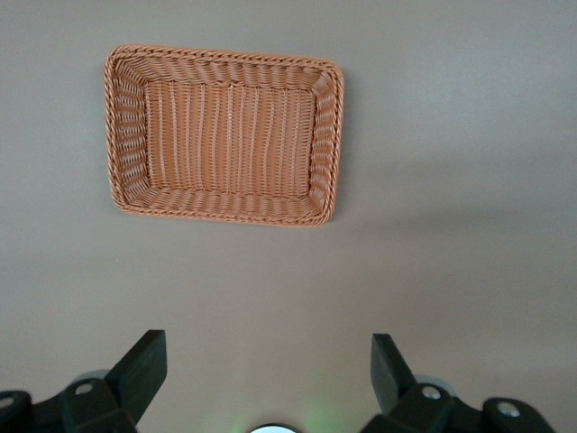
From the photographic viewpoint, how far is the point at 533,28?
533 mm

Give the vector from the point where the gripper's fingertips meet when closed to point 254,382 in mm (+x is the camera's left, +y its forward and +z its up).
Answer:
(60, 503, -248)

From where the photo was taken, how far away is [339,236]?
1.988ft

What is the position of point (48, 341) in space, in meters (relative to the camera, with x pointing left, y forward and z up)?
(0.459, 0.653, -0.228)

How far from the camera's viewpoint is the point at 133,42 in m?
0.541

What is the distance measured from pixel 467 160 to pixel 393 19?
25.2 centimetres

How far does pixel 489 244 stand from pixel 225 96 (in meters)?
0.512

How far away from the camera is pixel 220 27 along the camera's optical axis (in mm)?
536

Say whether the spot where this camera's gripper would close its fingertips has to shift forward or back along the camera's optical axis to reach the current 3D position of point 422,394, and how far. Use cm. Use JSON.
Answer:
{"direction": "back", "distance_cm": 6.1}

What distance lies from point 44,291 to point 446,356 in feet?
2.473

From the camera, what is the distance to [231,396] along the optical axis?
675mm

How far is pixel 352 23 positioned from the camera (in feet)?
1.749

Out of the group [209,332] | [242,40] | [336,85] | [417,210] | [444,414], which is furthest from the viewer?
[209,332]

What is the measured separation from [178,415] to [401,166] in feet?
2.080

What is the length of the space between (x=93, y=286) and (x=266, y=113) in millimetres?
438

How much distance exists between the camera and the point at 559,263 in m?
0.613

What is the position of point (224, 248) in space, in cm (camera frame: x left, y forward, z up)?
(11.6, 61.2, -4.9)

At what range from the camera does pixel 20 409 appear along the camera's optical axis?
0.098 meters

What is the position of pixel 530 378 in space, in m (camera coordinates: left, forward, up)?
(-0.457, 0.662, -0.302)

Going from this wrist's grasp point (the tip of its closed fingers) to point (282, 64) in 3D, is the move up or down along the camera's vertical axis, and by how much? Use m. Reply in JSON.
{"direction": "up", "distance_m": 0.284}

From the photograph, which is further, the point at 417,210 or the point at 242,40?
the point at 417,210

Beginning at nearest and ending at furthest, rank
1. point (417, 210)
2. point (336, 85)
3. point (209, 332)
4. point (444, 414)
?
point (444, 414), point (336, 85), point (417, 210), point (209, 332)

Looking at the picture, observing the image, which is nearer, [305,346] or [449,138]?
[449,138]

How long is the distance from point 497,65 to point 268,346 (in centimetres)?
61.4

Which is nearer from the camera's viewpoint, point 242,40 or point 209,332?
point 242,40

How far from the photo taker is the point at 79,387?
0.106 m

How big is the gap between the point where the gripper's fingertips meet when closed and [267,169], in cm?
44.5
